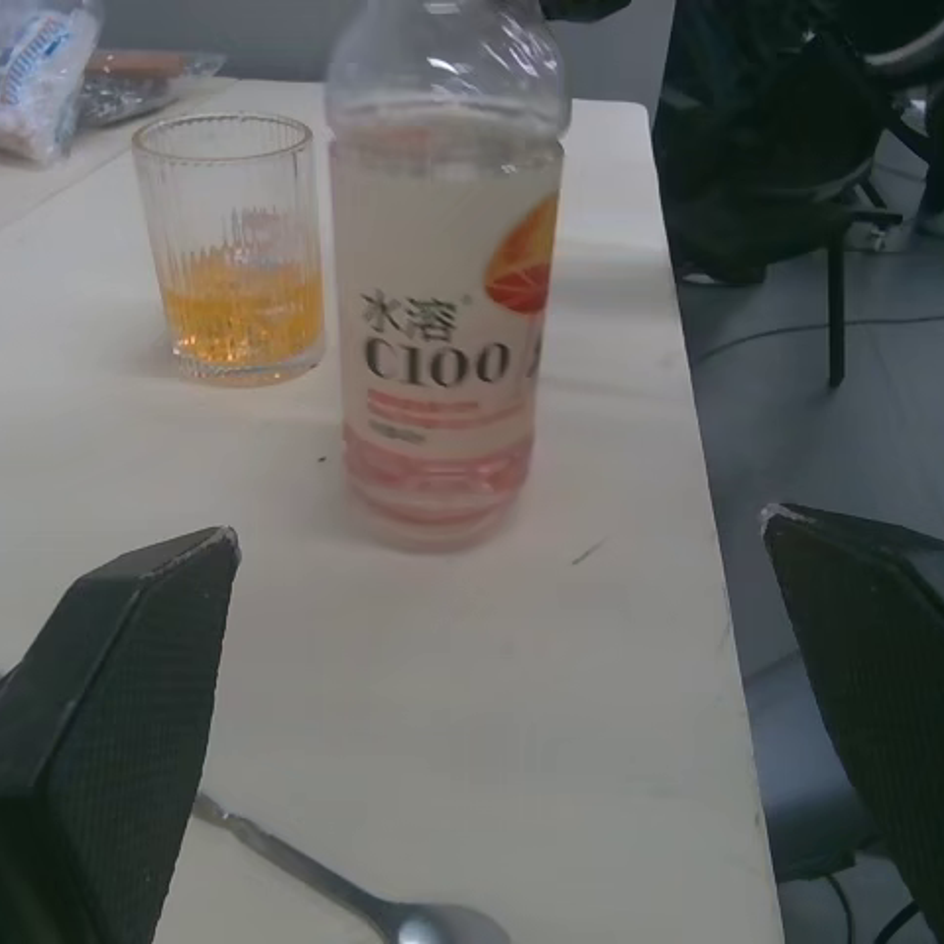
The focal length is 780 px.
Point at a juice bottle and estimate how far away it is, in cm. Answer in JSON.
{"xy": [445, 93], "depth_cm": 18.8}
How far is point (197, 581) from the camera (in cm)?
8.7
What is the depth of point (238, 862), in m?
0.171
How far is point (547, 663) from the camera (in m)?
0.216
